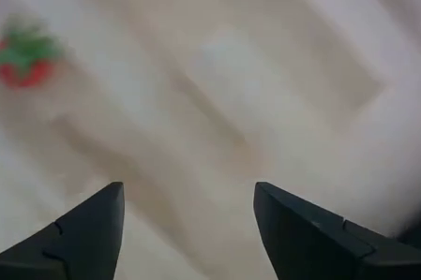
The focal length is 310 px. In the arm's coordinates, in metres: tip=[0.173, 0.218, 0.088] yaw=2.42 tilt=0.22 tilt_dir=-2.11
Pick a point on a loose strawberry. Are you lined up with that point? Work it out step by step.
Loose strawberry: at (20, 60)
Where the gripper would land: (190, 151)
Offset right in the picture ≈ -0.097 m
Offset up in the picture ≈ 0.056 m
Picture right, in the arm's axes = (cos(yaw), sin(yaw)) = (cos(2.42), sin(2.42)) = (-0.751, 0.661)
Picture up, in the arm's axes = (-sin(yaw), cos(yaw)) = (-0.661, -0.751)
Move = offset right × picture right + offset up × picture up = -0.097 × (-0.751, 0.661) + 0.056 × (-0.661, -0.751) = (0.036, -0.106) m
Goal = tip + move = (0.173, 0.218) + (0.036, -0.106) = (0.209, 0.112) m
Distance to move = √(0.036² + (-0.106)²) = 0.112 m
Lined up (within 0.02 m)? 0.112 ≥ 0.02, so no
